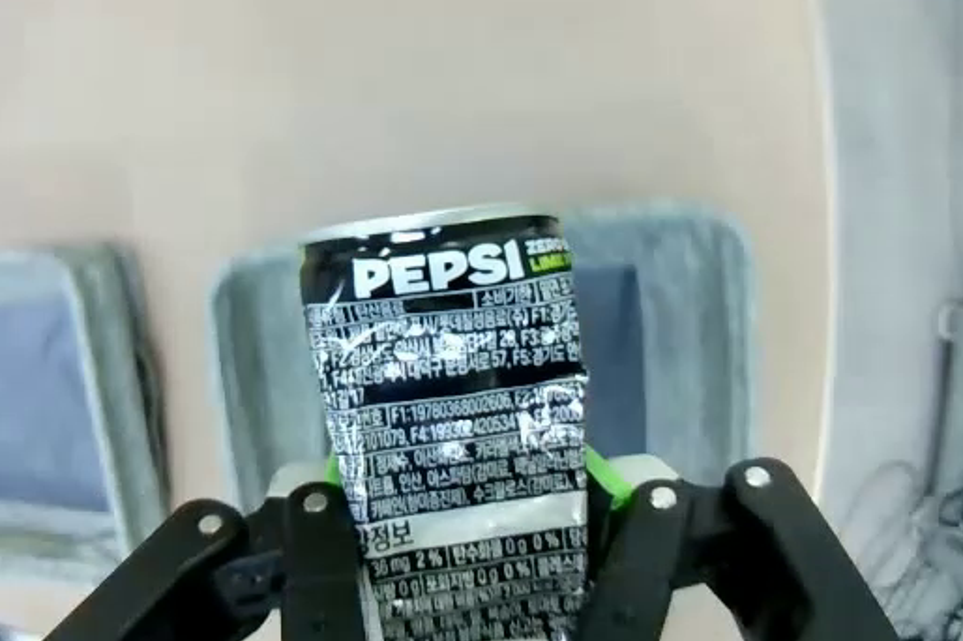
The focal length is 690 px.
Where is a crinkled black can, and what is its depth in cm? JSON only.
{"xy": [443, 435], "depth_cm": 10.6}
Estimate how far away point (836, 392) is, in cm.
126.4
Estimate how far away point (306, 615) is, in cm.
8.3
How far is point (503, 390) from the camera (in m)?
0.106
